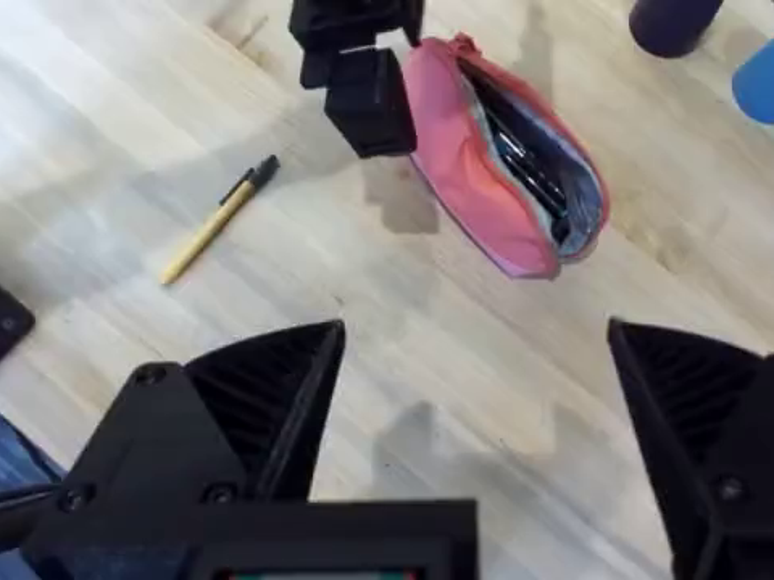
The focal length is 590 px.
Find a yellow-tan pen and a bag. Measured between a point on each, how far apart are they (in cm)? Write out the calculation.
Yellow-tan pen: at (258, 176), depth ~ 52.3 cm
Bag: at (505, 166), depth ~ 48.2 cm
Difference in the image plane ~ 21.6 cm
Depth difference = 52.3 - 48.2 = 4.1 cm
Total distance = sqrt(difference in the image plane**2 + depth difference**2) = sqrt(21.6**2 + 4.1**2) = 22.0 cm
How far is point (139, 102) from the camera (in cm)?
53.5
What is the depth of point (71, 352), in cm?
48.7
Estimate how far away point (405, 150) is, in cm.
37.1
